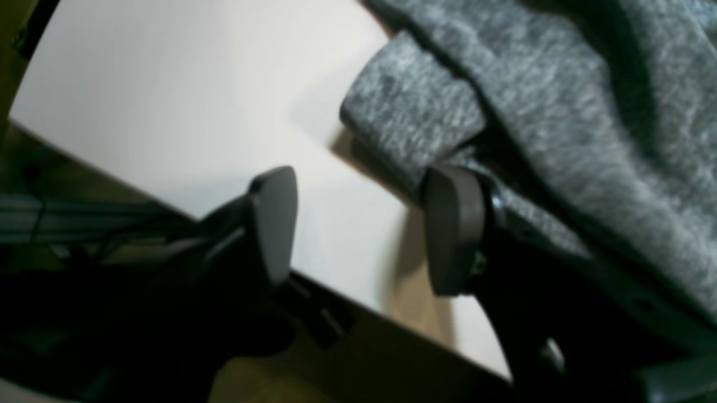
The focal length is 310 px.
- sensor-to-spot at (x=107, y=141) distance: 16 cm
- depth of the spot at (x=75, y=31): 16 cm
- the spot at (x=383, y=23) camera depth: 14 cm
- the spot at (x=383, y=23) / the spot at (x=107, y=141) distance: 15 cm
